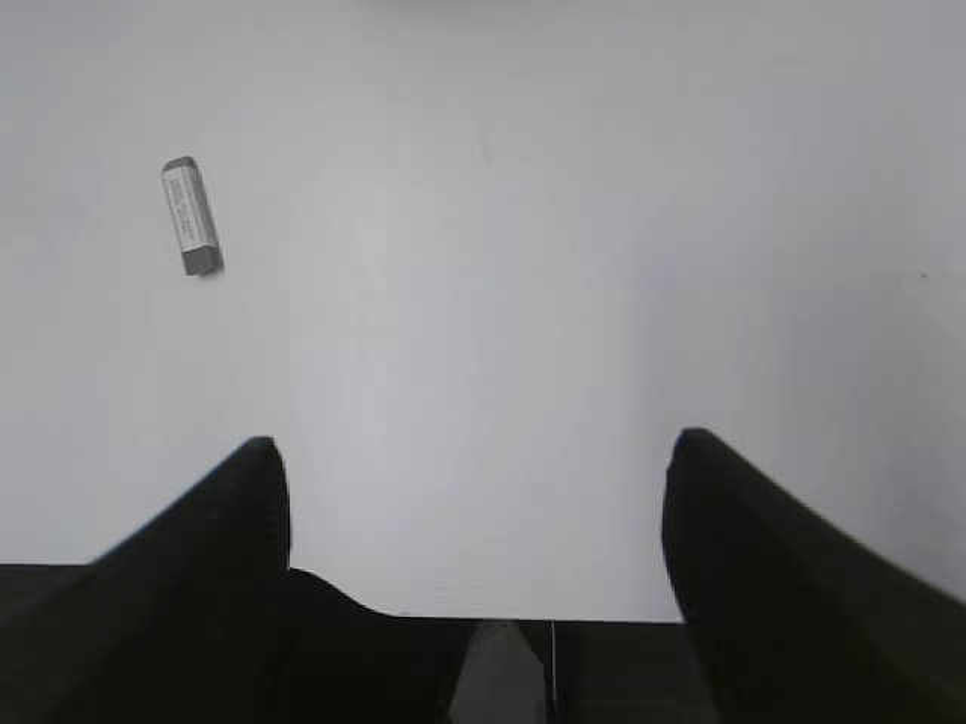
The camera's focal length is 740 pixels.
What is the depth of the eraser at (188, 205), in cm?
40.2
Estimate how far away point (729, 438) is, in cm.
35.9
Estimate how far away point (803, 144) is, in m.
0.358
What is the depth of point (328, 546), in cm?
38.4
